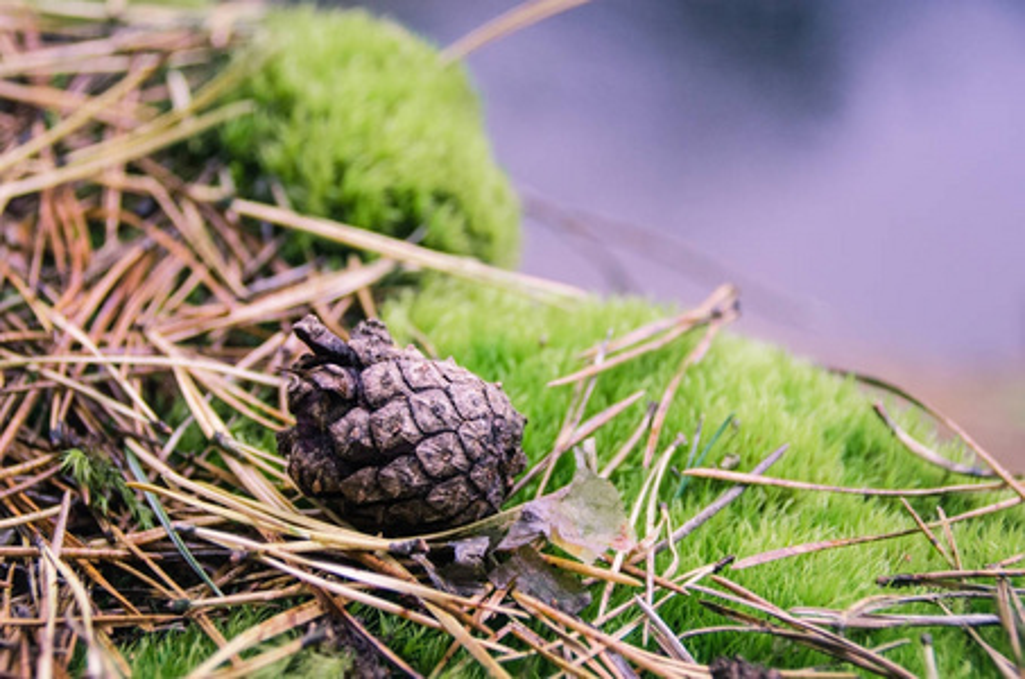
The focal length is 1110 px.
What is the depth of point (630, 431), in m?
0.203
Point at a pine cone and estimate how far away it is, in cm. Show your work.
Pixel: (397, 433)
Edges: (290, 381), (510, 487)
Size in pixels = sqrt((510 - 290)**2 + (487 - 381)**2) = 244 px
Actual size ~ 3.7 cm
Depth = focal length * actual size / size in pixels = 1110 * 3.7 / 244 = 16.8 cm
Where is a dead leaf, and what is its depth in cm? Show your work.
Pixel: (575, 519)
Edges: (510, 528), (625, 512)
Size in pixels = sqrt((625 - 510)**2 + (528 - 512)**2) = 116 px
Actual size ~ 1.8 cm
Depth = focal length * actual size / size in pixels = 1110 * 1.8 / 116 = 17.2 cm
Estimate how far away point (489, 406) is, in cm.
17.3
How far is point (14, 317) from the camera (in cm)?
22.4
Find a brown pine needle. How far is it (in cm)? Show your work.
Pixel: (836, 490)
Edges: (684, 474), (1005, 487)
Size in pixels = sqrt((1005 - 684)**2 + (487 - 474)**2) = 321 px
Actual size ~ 5.5 cm
Depth = focal length * actual size / size in pixels = 1110 * 5.5 / 321 = 19.0 cm
